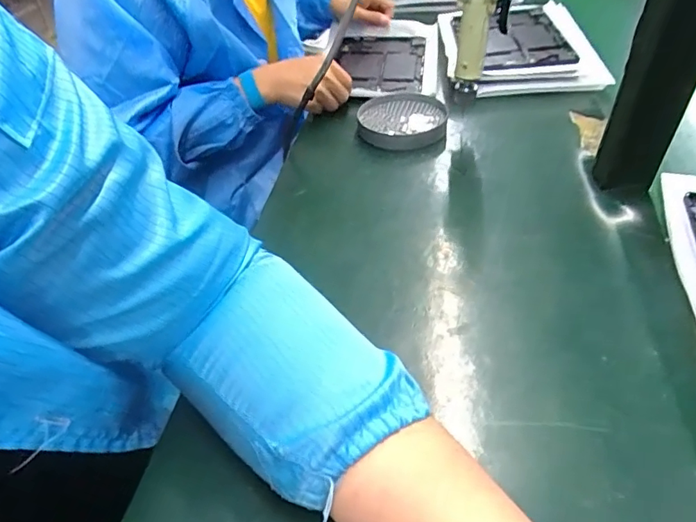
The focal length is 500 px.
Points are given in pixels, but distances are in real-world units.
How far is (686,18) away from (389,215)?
0.958 feet

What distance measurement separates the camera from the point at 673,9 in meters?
0.381

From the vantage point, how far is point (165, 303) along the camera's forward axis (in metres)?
0.295

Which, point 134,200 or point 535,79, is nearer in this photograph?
point 134,200

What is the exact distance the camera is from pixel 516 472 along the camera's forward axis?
31.8cm

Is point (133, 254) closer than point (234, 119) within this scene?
Yes

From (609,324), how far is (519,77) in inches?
16.89

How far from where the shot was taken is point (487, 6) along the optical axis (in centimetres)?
53.4

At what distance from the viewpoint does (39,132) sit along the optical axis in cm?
22.2

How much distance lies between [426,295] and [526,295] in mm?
84

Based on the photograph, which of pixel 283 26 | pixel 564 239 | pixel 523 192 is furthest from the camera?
pixel 283 26

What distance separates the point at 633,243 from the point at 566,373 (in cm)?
15.5

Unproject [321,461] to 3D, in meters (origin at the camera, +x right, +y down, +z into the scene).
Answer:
(-0.014, 0.105, 0.262)

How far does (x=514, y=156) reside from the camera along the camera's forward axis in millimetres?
605

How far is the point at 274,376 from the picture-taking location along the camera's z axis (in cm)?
29.3

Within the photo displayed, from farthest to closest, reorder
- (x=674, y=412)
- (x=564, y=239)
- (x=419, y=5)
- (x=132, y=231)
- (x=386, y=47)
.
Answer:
(x=419, y=5)
(x=386, y=47)
(x=564, y=239)
(x=674, y=412)
(x=132, y=231)

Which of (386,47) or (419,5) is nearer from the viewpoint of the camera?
(386,47)

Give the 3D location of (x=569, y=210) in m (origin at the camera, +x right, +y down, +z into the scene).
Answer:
(0.220, -0.051, 0.496)

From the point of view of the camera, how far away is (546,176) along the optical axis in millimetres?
559

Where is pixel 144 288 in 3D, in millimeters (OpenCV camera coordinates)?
(-114, 15, 280)

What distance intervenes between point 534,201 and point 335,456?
0.368m

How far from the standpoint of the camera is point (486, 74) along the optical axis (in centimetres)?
67.6

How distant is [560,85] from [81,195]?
0.648 metres
